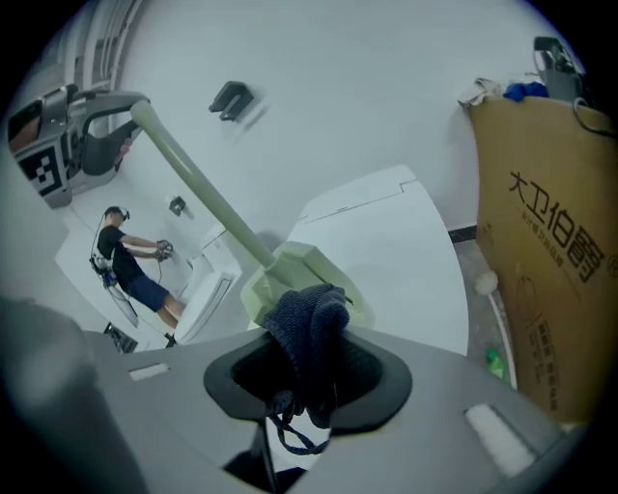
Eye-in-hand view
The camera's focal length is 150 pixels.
Find the depth of the spot at pixel [190, 228]. [mm] A rough figure will do. The depth is 1393 mm.
What is the depth value of the dark cloth at [307, 333] in mm? A rough figure will do. Looks like 85 mm.
Give me the direct distance from the dark cloth at [307, 333] to the spot at pixel [190, 228]. [mm] A rough figure will do. 1914 mm or so.
Tell me by how much the spot at pixel [233, 180] is farther from the camera than the spot at pixel [389, 311]. [mm] A rough figure will do. My estimate is 623 mm.
What's the depth of the spot at pixel [402, 193] in this frame in mm? A rough figure will do. Depth: 294 mm.
